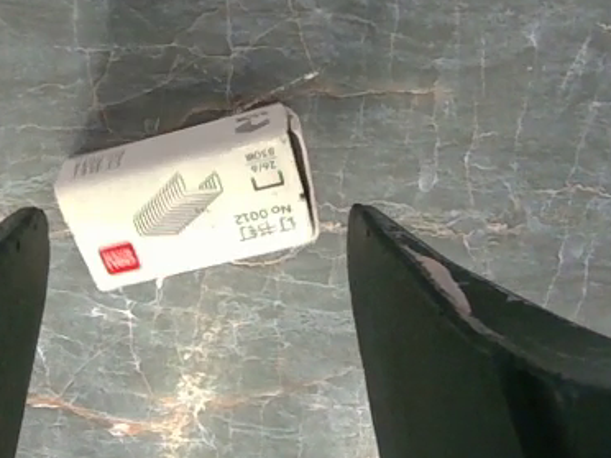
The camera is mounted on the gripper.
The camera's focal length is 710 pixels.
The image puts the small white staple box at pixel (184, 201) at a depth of 15.5 cm.
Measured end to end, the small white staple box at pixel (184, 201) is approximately 5.5 cm.
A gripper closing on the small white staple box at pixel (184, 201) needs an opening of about 3.1 cm.
